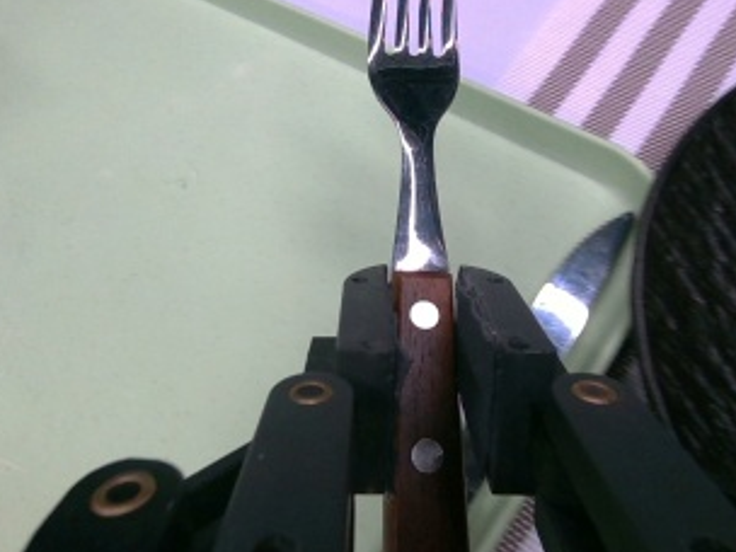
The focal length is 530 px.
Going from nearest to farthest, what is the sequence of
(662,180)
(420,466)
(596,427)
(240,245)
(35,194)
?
1. (596,427)
2. (420,466)
3. (662,180)
4. (240,245)
5. (35,194)

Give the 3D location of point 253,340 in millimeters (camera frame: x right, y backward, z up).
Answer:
(-39, -181, -22)

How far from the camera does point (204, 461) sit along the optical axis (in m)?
0.17

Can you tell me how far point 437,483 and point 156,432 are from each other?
0.12 meters

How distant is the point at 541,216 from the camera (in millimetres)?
178

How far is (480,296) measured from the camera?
8.7 cm

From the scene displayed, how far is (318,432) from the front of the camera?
62 millimetres

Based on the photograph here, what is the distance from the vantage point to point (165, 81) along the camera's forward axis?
242mm

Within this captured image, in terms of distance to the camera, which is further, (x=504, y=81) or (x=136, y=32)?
(x=136, y=32)

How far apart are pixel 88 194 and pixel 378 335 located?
0.632ft

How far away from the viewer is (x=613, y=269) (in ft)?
0.53

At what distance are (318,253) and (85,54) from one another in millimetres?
173

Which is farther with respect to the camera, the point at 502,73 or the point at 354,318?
the point at 502,73

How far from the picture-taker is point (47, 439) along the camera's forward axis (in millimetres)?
181

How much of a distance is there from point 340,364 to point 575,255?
0.388 feet

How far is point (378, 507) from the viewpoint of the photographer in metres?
0.15

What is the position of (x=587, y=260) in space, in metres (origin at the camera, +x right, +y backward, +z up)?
(0.070, -0.165, 0.005)
